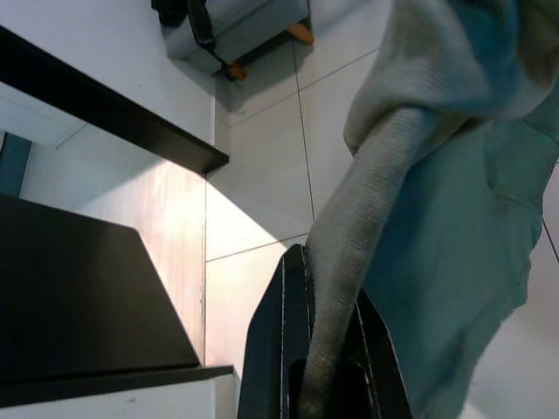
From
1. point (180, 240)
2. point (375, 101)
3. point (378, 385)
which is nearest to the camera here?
point (378, 385)

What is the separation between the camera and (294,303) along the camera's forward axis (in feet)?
0.238

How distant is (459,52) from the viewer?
82mm

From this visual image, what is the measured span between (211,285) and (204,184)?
1.248 ft

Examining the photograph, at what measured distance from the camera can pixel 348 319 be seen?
68mm

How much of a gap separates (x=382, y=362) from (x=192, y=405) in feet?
3.287

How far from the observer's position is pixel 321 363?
6.5 centimetres

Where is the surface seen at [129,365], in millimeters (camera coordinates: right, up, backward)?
(-396, -410, -911)

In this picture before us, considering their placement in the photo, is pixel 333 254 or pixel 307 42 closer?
pixel 333 254

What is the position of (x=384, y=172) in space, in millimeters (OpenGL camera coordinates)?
(21, 7, -73)

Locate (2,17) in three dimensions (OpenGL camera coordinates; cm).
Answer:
(-64.7, 43.9, -81.5)

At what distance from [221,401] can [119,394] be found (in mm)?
293

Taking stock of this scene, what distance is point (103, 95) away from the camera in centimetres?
96.8

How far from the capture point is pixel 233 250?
116.3 cm

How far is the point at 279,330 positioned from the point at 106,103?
109.4cm

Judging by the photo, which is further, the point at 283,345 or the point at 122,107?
the point at 122,107

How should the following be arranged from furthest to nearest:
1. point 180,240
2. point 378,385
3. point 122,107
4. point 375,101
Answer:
point 180,240
point 122,107
point 375,101
point 378,385

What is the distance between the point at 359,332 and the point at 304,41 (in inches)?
50.73

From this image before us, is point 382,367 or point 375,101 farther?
point 375,101

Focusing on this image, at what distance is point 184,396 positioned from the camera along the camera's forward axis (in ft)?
2.938

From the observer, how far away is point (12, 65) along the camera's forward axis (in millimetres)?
871

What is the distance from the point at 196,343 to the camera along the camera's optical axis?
112.9cm
